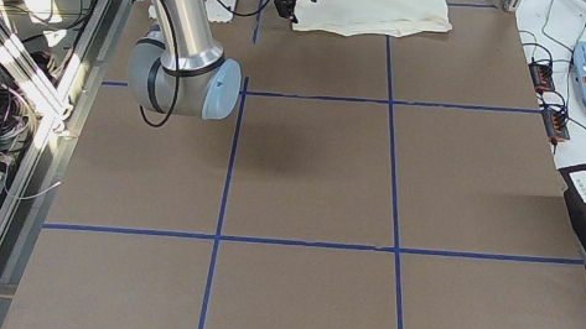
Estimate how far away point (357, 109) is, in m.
1.220
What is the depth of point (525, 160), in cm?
113.2
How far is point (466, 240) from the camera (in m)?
1.019
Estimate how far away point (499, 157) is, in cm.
113.6
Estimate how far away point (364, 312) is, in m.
0.933
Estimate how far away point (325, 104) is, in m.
1.229
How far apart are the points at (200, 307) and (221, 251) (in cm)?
11.9
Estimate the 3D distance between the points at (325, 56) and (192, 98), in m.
0.568
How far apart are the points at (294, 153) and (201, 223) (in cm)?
27.6
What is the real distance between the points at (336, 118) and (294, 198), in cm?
25.2
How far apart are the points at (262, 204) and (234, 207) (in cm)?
6.3
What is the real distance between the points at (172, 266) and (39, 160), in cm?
133.9
